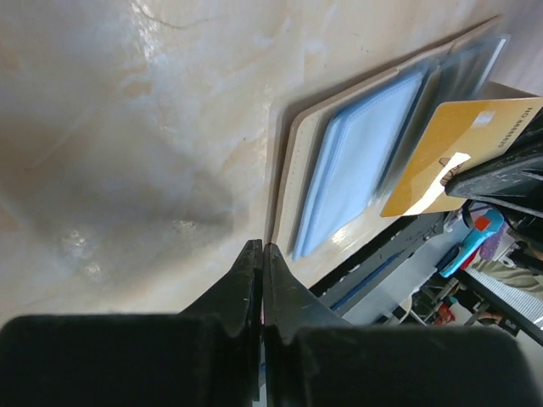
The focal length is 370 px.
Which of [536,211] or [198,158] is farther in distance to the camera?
[536,211]

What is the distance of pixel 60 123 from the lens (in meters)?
0.08

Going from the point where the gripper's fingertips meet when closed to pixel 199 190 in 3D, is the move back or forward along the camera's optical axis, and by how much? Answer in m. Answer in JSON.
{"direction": "back", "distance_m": 0.027}

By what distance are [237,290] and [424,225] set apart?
40.3cm

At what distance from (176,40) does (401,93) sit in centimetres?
11.1

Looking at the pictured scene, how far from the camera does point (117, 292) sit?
4.99 inches

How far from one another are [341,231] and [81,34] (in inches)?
8.20

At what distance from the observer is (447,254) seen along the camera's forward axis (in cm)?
86.9

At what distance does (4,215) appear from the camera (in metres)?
0.08

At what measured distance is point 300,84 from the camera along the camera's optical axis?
0.401ft

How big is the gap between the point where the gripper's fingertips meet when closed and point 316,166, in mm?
41

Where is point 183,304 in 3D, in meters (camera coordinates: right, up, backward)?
(-0.040, -0.046, -0.167)

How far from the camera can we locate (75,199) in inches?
3.58

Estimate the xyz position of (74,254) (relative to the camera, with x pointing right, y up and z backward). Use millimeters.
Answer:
(-56, -15, -102)

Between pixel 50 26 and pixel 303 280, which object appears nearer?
pixel 50 26

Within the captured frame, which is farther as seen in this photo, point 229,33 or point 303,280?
point 303,280

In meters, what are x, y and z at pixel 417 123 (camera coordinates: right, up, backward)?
(0.078, 0.043, -0.198)

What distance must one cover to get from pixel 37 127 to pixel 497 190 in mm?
222

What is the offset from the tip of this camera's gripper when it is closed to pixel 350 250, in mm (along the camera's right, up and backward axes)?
(69, -19, -153)

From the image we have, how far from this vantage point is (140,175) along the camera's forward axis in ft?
0.33

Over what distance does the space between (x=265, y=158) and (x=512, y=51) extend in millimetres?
224

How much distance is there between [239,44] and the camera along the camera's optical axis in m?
0.10

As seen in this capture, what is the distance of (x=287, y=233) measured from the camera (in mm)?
182

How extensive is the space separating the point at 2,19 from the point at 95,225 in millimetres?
56

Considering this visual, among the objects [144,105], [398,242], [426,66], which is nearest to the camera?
[144,105]

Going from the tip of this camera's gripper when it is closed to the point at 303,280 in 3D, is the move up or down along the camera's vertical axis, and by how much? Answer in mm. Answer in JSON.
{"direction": "down", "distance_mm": 36}

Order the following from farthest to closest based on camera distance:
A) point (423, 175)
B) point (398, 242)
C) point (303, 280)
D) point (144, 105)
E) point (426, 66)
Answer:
point (398, 242) > point (303, 280) > point (423, 175) > point (426, 66) > point (144, 105)
